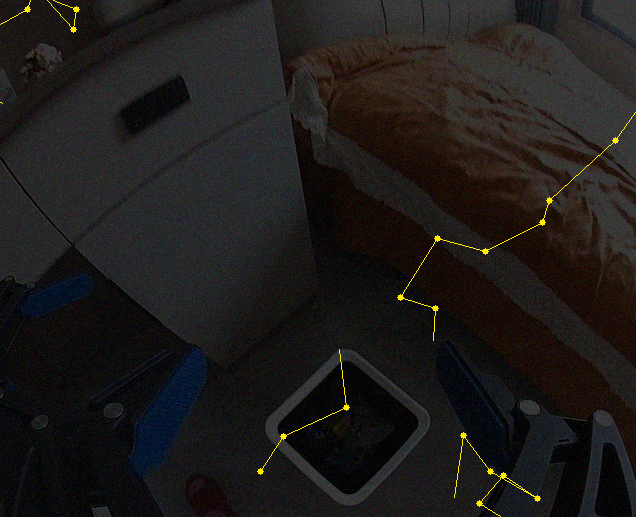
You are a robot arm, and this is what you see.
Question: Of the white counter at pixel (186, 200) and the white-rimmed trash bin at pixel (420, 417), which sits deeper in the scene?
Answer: The white-rimmed trash bin.

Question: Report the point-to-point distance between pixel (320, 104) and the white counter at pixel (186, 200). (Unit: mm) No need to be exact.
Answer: 342 millimetres.

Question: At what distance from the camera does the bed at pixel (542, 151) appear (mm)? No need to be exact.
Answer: 430 millimetres.

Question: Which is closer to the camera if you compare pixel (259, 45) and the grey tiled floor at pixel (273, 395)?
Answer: Pixel (259, 45).

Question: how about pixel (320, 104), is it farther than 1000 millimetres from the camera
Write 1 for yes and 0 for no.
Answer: 0

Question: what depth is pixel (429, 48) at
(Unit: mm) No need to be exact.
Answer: 666 millimetres.

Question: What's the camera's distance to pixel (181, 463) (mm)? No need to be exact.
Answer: 617 millimetres.

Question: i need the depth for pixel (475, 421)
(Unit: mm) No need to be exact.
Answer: 71 millimetres.

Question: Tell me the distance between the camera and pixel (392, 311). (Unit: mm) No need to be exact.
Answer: 832 millimetres.

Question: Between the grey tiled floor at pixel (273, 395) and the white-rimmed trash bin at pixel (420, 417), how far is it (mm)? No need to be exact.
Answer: 433 millimetres.

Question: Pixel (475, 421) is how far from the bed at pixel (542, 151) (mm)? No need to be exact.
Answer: 584 millimetres.

